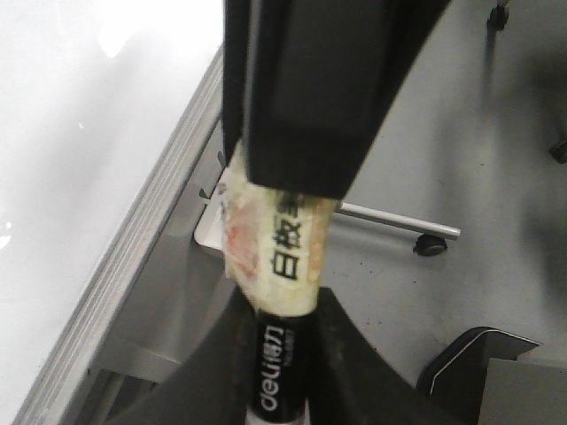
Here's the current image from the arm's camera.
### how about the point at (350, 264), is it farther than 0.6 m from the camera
yep

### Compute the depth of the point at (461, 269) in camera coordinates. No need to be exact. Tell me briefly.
The camera is 1.2 m from the point at (461, 269).

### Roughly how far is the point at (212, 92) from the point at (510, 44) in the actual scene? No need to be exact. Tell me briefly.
Close to 1.7 m.

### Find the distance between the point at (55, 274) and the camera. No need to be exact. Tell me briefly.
Somewhere near 0.2 m.

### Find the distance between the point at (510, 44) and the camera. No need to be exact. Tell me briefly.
Looks like 1.6 m.

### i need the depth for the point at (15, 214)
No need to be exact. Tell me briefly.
The depth is 0.2 m.

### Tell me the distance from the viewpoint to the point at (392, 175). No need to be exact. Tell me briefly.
It's about 1.4 m away.

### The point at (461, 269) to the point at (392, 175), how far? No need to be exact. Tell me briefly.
Around 0.3 m.

